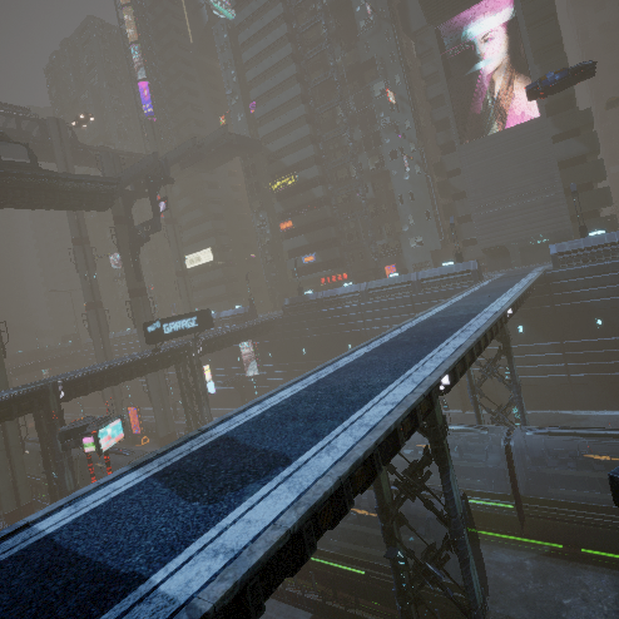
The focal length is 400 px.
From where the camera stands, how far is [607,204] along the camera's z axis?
42.1 m

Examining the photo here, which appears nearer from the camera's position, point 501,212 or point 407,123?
point 501,212

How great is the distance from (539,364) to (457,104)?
152ft

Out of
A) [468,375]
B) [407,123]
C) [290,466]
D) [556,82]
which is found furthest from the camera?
[407,123]

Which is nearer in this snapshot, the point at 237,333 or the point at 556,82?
the point at 556,82

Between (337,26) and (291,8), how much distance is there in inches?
288

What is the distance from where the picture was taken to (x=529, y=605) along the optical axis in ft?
63.3

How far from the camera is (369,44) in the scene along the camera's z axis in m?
51.3

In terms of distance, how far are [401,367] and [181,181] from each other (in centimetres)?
7583

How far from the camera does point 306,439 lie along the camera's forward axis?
26.4 feet

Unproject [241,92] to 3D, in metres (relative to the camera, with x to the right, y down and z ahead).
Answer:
(-11.20, -35.69, 62.90)

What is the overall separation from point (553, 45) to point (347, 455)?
53.9 metres

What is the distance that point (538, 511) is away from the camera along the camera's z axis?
69.9 feet

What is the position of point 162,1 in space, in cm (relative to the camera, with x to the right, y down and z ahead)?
(-2745, -5737, 6999)

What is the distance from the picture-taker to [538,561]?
2161 cm

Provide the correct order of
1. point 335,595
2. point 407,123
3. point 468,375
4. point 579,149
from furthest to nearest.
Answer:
1. point 407,123
2. point 579,149
3. point 468,375
4. point 335,595

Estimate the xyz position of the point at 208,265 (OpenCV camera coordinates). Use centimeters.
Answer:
(-1944, -874, 7631)

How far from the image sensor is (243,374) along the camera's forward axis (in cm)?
5707

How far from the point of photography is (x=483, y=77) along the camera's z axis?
59.8 meters

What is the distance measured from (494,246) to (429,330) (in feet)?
112

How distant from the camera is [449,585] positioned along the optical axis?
17.3m

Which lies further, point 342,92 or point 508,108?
point 508,108

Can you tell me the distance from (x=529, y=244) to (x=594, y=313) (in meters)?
13.5
